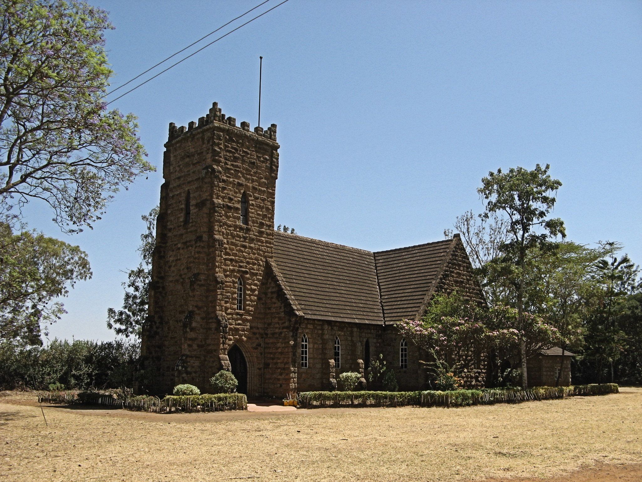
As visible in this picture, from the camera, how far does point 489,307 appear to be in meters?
38.1

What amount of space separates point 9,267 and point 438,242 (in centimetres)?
2483

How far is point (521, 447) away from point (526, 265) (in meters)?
22.3

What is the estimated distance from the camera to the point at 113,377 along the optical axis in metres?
28.5

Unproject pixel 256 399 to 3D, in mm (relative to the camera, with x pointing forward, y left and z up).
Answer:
(28656, 3218, -7971)

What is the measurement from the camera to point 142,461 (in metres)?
13.2

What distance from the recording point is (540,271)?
121 feet

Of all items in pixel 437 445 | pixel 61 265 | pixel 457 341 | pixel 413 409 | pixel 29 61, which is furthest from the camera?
pixel 61 265

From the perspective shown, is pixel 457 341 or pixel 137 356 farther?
pixel 137 356

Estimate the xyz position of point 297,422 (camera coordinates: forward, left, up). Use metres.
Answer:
(20.69, 0.86, -6.56)

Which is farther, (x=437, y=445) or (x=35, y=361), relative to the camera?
(x=35, y=361)

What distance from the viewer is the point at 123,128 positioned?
23.2 m

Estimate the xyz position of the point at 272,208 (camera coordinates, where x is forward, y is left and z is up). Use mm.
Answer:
(31766, 2678, 1823)

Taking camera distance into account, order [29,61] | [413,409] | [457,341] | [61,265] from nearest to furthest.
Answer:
1. [29,61]
2. [413,409]
3. [457,341]
4. [61,265]

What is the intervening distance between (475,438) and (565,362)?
31.5 metres

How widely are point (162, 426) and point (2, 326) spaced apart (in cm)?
1102

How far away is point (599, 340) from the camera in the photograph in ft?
150

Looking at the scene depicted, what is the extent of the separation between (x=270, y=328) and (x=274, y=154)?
32.1 ft

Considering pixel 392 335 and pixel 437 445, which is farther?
pixel 392 335

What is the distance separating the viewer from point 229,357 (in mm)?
29438

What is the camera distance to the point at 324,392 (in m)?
26.5

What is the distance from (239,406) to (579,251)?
45745 millimetres

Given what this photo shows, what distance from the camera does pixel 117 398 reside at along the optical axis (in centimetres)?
2505
